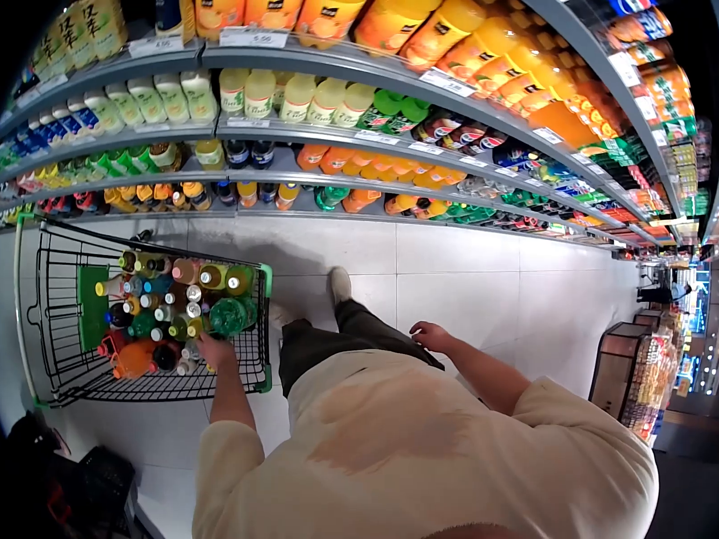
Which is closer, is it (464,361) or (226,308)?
(464,361)

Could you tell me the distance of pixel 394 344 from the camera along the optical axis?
71.5 centimetres

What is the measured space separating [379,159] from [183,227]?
1.015 meters

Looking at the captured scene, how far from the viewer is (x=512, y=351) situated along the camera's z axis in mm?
1931

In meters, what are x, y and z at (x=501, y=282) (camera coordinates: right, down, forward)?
(1.080, 0.103, 1.915)

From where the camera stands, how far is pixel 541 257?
2063 millimetres

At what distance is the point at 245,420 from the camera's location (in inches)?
17.99

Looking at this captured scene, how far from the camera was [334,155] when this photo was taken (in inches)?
32.77

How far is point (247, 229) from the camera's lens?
1329 mm

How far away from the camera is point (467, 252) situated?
70.39 inches

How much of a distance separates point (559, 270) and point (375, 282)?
184.7 centimetres

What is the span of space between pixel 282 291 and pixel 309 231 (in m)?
0.346

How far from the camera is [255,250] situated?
1377 millimetres

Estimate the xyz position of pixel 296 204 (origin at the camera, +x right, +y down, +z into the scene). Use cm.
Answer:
(-31.3, -31.7, 131.9)

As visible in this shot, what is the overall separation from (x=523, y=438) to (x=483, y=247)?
1818 millimetres

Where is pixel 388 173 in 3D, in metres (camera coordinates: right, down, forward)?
(0.103, -0.354, 0.980)

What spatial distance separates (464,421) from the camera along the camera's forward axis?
0.840ft

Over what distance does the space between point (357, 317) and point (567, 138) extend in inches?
40.68

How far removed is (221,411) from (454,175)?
1.004 m
